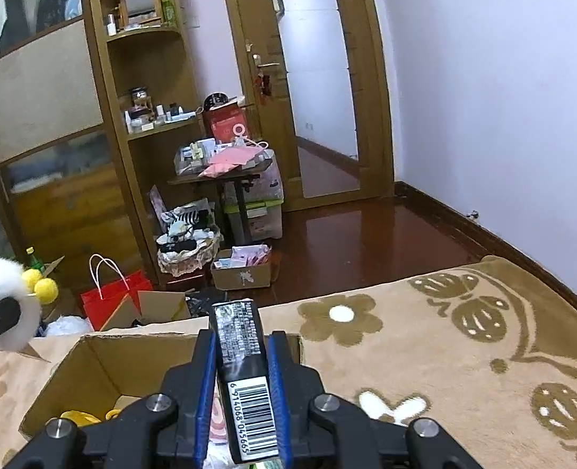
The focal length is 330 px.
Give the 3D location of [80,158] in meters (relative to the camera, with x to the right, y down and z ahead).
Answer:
(-0.914, -0.361, 1.224)

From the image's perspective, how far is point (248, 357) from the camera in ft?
0.359

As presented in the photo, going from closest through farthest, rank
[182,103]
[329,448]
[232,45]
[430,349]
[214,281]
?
[329,448] → [430,349] → [214,281] → [182,103] → [232,45]

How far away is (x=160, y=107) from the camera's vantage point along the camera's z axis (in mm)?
1351

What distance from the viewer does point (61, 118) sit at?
105.1 centimetres

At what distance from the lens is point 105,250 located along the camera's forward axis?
136.8 centimetres

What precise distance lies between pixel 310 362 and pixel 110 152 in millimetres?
1275

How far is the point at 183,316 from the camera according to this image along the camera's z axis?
33.96 inches

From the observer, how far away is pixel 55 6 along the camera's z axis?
2.846 ft

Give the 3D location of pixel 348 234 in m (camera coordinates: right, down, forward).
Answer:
(0.331, -0.004, 1.780)

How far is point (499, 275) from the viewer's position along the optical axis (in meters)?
0.498

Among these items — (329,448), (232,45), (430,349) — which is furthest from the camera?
(232,45)

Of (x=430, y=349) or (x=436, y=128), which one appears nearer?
(x=430, y=349)

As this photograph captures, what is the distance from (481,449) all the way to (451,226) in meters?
1.651

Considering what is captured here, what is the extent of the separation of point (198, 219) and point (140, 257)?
0.338 m

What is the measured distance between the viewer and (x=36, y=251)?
1.283 meters

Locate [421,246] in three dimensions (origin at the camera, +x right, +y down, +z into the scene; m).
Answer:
(0.683, 0.054, 1.581)

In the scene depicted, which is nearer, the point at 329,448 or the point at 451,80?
the point at 329,448

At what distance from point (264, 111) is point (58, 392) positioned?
179.5cm

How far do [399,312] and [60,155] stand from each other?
1.488 metres

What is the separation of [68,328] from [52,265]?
292 millimetres

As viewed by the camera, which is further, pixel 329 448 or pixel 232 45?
pixel 232 45

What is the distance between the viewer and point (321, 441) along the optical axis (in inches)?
2.61
